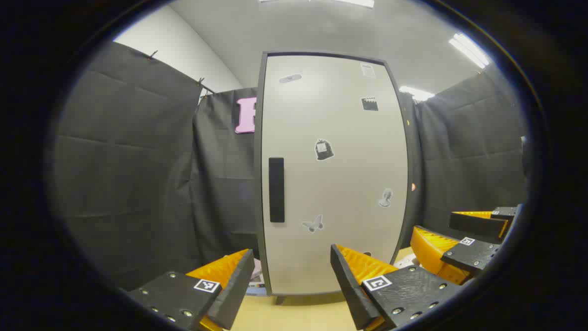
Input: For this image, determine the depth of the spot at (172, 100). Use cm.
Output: About 76.7 centimeters.
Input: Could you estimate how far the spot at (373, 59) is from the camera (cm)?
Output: About 35.3 centimeters.
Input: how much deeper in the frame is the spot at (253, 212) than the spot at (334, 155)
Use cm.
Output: About 58.7 centimeters.
